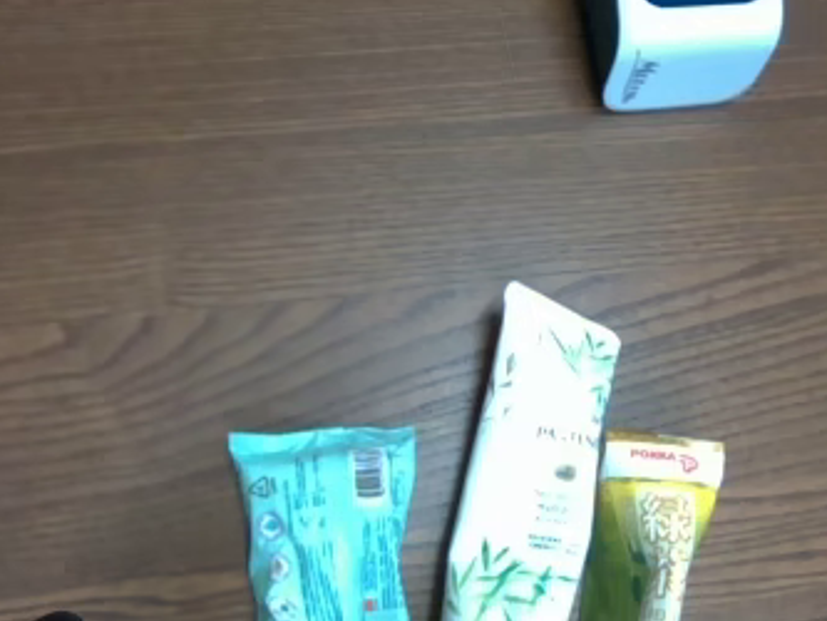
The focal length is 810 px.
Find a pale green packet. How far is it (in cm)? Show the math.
Position in the image: (329, 480)
Edges: (252, 583), (398, 572)
Size in the image = √((398 − 252)² + (583 − 572)²) = 146 px
Real size ≈ 6.6 cm
Depth = focal length × real size ÷ size in the image = 810 × 6.6 ÷ 146 = 36.6 cm
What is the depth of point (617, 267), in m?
0.433
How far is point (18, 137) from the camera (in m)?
0.393
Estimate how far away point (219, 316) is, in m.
0.393
